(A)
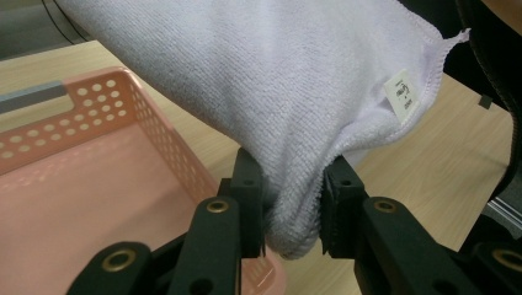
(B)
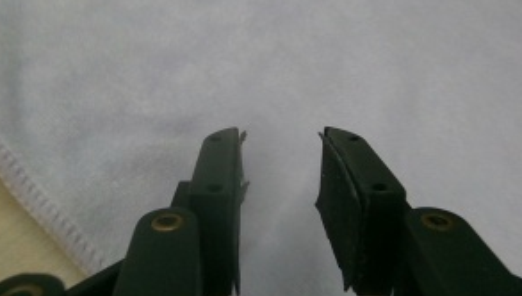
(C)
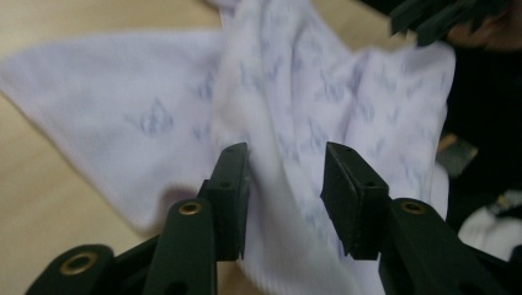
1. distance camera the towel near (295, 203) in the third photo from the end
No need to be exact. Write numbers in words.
Nine centimetres
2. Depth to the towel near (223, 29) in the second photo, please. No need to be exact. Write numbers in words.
Eighteen centimetres
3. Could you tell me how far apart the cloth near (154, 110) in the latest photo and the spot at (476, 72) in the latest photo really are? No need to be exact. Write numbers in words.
Forty-five centimetres
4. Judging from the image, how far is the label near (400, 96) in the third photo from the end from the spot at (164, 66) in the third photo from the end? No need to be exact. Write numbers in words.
Ten centimetres
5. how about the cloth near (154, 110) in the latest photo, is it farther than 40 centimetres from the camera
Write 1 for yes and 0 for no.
0
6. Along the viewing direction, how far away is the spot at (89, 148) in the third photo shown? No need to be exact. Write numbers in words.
Sixteen centimetres
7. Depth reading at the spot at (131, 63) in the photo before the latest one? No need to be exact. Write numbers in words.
Fifteen centimetres
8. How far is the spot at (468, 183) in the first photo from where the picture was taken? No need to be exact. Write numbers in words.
Forty centimetres
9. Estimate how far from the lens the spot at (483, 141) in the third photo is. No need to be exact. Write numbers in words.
Forty centimetres
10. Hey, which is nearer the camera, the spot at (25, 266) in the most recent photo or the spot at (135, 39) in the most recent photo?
The spot at (25, 266) in the most recent photo
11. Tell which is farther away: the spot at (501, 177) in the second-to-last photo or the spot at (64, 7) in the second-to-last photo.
The spot at (501, 177) in the second-to-last photo
